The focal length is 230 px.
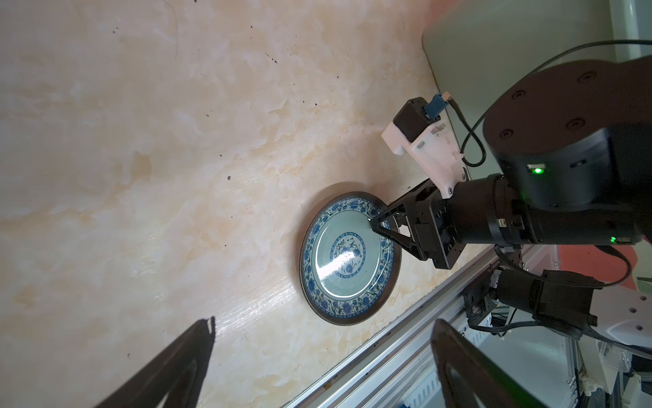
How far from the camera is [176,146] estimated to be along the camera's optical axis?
0.671 ft

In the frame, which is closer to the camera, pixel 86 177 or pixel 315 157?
pixel 86 177

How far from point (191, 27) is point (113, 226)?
0.18 metres

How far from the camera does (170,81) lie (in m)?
0.20

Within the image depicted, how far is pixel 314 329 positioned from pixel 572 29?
15.42 inches

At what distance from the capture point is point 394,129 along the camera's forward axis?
22.0 cm

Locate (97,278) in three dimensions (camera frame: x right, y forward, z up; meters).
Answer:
(-0.178, 0.181, -0.059)

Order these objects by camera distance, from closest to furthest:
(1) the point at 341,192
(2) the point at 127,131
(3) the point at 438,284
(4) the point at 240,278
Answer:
(2) the point at 127,131 < (4) the point at 240,278 < (1) the point at 341,192 < (3) the point at 438,284

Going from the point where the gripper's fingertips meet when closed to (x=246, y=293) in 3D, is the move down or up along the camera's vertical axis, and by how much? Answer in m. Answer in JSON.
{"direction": "down", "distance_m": 0.039}

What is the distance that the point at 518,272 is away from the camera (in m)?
0.42

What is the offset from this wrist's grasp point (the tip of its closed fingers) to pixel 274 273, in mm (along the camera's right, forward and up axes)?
(-51, 152, -24)

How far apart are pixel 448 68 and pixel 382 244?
0.26 m

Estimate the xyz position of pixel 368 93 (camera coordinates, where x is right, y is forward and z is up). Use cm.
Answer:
(6.3, 30.4, 13.3)

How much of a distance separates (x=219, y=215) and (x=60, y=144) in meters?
0.12

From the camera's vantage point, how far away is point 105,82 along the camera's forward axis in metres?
0.18

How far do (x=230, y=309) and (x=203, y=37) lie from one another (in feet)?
0.81

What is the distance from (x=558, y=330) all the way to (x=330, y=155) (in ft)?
1.43

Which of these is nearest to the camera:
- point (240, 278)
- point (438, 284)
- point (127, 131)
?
point (127, 131)

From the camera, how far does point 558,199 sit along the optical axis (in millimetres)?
133

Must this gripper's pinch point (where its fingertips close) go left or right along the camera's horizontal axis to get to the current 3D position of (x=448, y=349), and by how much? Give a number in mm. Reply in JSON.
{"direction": "right", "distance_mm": 46}

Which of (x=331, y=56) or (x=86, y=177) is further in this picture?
(x=331, y=56)

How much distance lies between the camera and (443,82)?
34.7 centimetres

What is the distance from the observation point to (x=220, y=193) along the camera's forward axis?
222mm

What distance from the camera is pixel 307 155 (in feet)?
0.86

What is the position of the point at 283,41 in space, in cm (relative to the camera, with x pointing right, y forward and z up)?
(-4.2, 24.9, 16.1)

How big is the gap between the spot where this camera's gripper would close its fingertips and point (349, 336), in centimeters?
23.3

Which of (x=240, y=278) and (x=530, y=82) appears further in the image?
(x=240, y=278)
